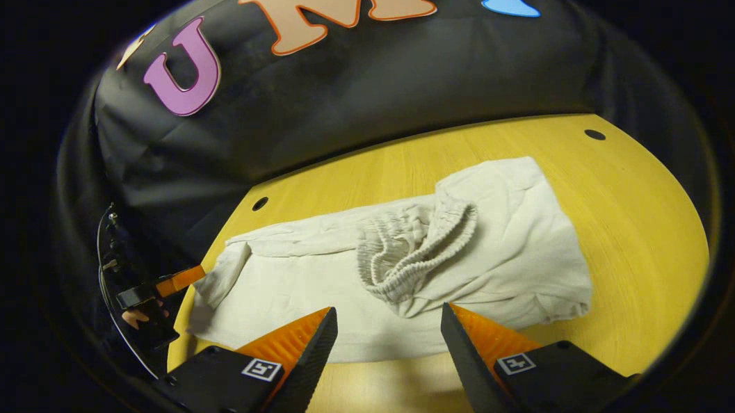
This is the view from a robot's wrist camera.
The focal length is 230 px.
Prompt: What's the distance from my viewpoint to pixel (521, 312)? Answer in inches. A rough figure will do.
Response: Around 5 in.

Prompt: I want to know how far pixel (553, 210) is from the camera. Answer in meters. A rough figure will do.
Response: Around 0.19 m.

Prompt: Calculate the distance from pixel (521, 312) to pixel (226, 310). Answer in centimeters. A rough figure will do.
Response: Around 43 cm.

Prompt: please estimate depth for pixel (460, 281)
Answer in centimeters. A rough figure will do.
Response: Around 17 cm.

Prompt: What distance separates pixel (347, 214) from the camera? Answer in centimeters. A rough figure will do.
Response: Around 37 cm.

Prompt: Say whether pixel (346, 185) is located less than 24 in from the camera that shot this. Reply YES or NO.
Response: YES.

